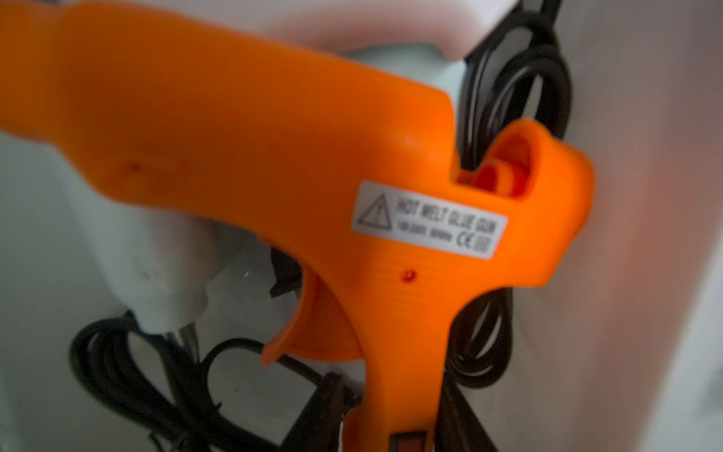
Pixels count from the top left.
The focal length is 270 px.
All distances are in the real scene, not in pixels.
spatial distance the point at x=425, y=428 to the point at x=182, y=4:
10.2 centimeters
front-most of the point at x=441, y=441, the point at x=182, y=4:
The point at x=182, y=4
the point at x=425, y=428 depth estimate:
7.3 centimeters
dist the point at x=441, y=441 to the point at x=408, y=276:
5.3 centimeters
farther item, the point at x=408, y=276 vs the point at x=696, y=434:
The point at x=696, y=434
